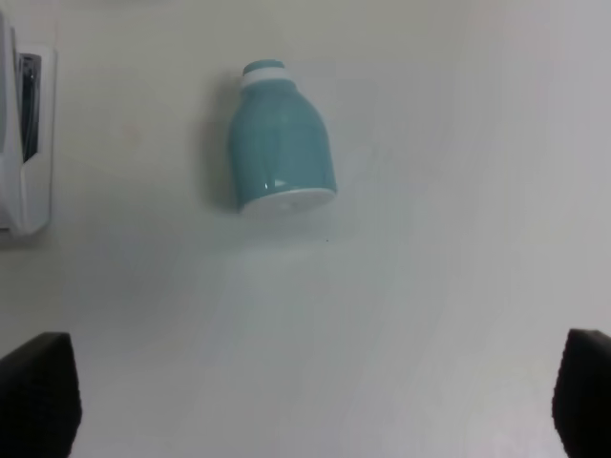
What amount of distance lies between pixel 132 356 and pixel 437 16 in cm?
32.7

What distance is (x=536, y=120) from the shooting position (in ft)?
1.361

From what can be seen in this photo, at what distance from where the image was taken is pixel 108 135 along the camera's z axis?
0.415m

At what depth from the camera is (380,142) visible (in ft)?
1.354

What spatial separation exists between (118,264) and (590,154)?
1.109 ft

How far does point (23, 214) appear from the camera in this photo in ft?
1.251

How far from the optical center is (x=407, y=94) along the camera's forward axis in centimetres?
42.0

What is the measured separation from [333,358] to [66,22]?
314 mm

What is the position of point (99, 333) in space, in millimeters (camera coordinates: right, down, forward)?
(-136, 67, 388)

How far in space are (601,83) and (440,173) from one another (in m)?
0.136

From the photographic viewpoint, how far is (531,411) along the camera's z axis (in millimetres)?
376

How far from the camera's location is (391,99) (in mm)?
419

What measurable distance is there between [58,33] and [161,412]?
11.17 inches

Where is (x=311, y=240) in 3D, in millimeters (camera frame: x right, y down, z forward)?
(6, 6, 399)

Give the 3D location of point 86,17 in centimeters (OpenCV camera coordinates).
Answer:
(-16.1, -16.0, 43.2)

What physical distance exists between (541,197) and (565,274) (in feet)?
0.181

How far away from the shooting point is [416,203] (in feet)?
1.324

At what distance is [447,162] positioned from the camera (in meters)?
0.409
